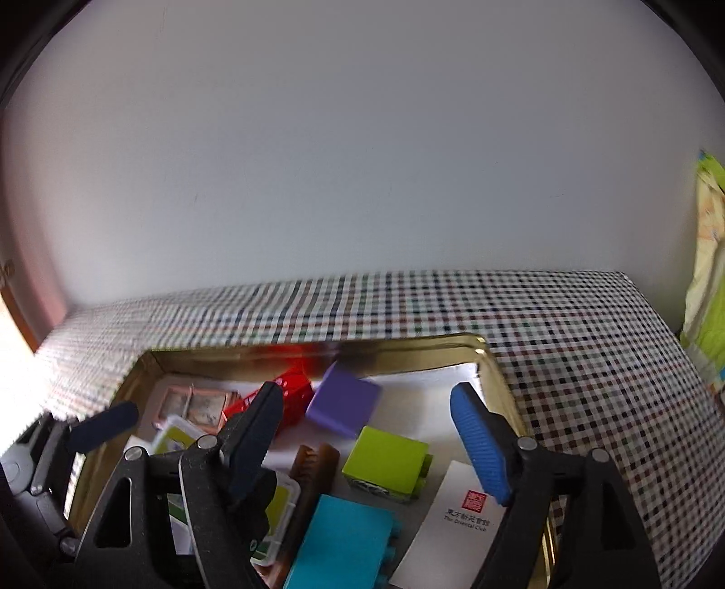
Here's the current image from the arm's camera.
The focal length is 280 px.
Depth-wise, which is further back, the spot at pixel (360,179) or the spot at pixel (282,361)? Answer in a sentence. As for the spot at pixel (360,179) and the spot at pixel (282,361), the farther away is the spot at pixel (360,179).
Tell me the distance from the viewpoint to the spot at pixel (343,110). (Unit: inches) Answer in a sentence. The photo places the spot at pixel (343,110) at a depth of 9 inches.
The spot at pixel (491,178) — depth, in inches? Answer in a sentence. The spot at pixel (491,178) sits 10 inches from the camera.
What's the depth to the spot at pixel (302,434), in inches? Answer in a sentence. From the viewpoint of this photo, the spot at pixel (302,434) is 7 inches away.
